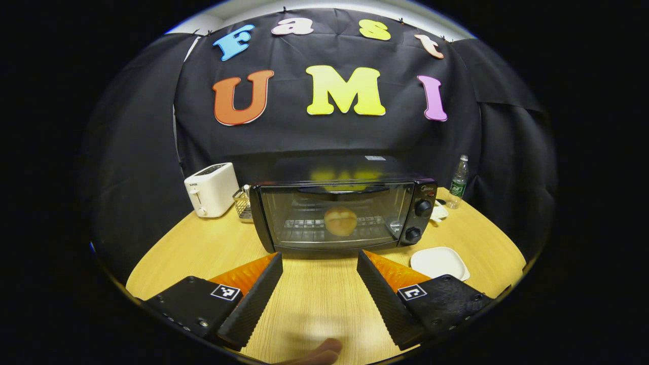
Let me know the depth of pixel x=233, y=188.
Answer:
about 0.547 meters
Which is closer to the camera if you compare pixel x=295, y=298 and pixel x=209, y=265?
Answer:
pixel x=295, y=298
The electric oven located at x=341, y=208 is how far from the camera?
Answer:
about 0.262 meters
